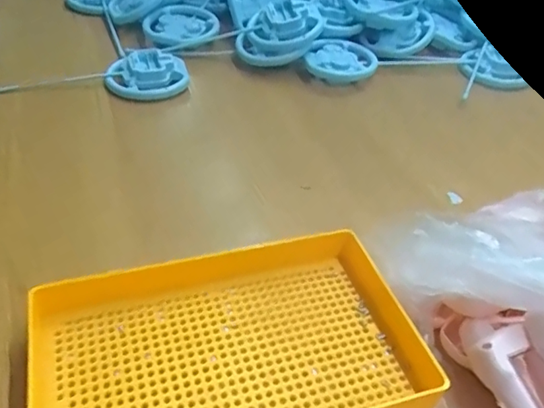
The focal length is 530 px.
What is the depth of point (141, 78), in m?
0.634
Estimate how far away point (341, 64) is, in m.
0.713
